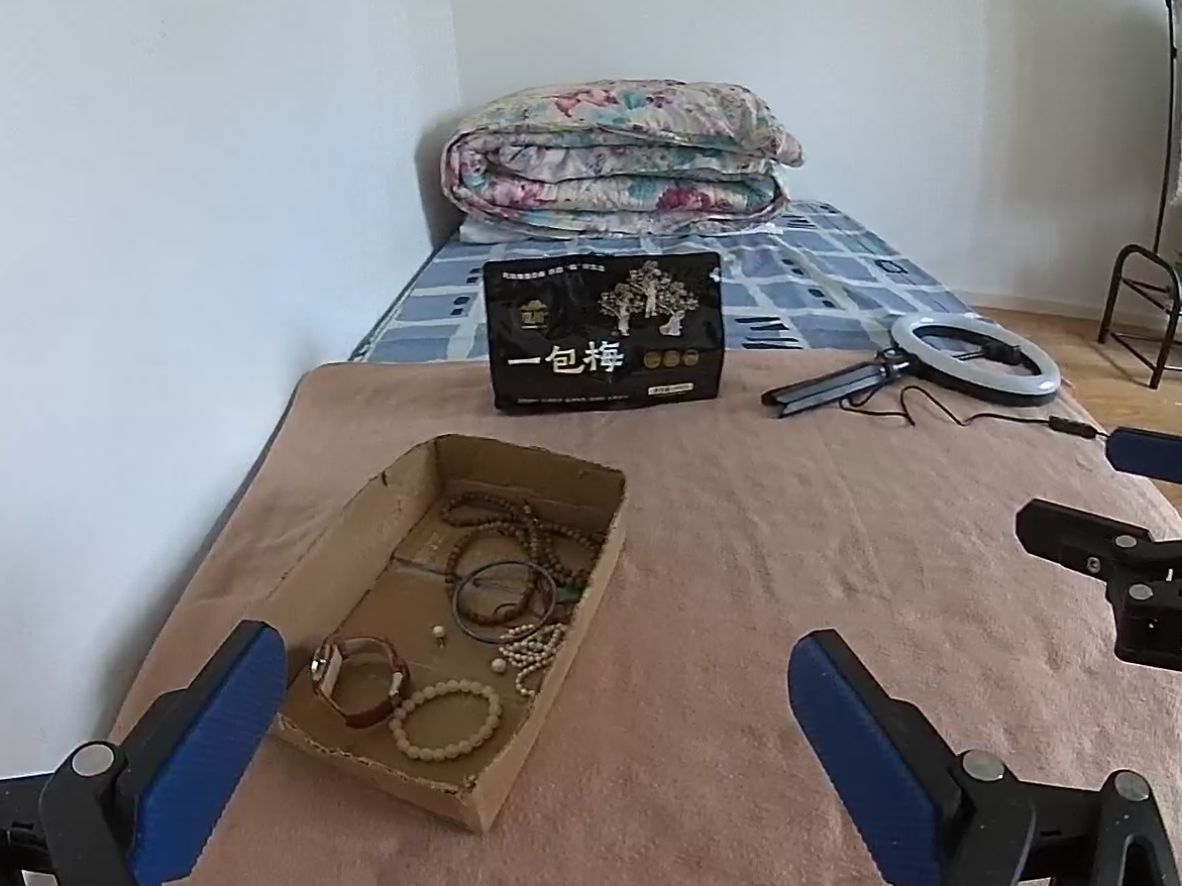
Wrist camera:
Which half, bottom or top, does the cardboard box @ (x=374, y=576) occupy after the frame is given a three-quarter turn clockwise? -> bottom
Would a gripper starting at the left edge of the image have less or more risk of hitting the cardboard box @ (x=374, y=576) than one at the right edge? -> more
